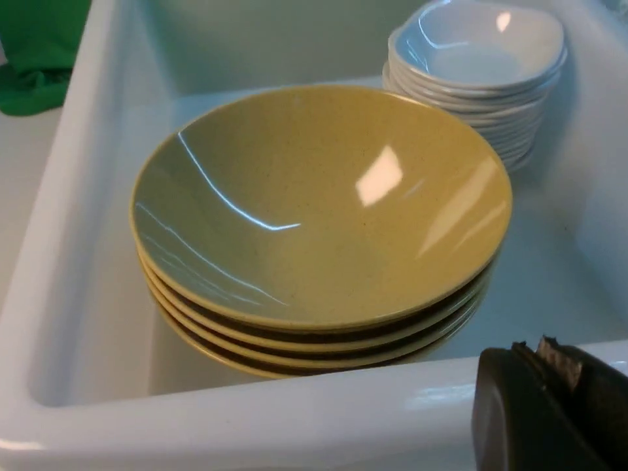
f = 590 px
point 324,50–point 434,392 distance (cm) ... 50.0
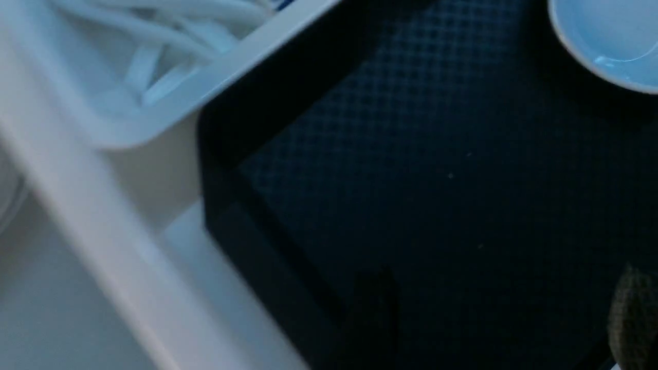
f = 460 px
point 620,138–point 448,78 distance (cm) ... 12.9
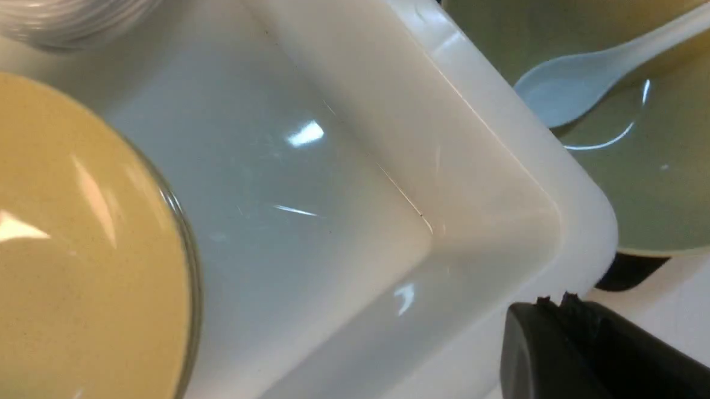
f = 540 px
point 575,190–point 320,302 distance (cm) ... 17.8
